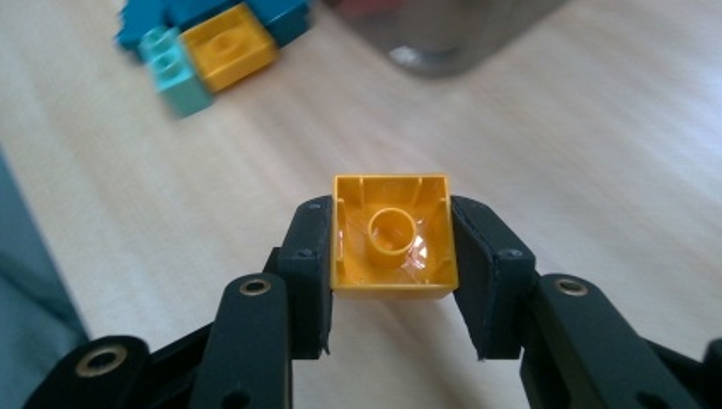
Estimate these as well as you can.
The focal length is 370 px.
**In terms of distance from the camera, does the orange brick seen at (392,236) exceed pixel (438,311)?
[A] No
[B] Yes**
[A]

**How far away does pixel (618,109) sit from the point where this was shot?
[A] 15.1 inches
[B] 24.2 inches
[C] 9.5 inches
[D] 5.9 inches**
[D]

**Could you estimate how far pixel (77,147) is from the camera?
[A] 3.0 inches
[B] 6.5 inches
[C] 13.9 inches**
[B]

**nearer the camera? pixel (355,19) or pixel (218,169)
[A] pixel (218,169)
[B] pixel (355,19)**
[A]

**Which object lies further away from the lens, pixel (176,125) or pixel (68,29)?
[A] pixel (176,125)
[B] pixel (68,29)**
[B]

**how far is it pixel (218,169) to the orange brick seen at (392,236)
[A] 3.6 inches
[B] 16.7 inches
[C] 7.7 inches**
[A]

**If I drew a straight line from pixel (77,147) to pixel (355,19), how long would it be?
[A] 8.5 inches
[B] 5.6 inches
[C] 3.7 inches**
[B]

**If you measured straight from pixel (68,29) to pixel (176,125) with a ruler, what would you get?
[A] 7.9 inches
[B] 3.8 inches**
[B]

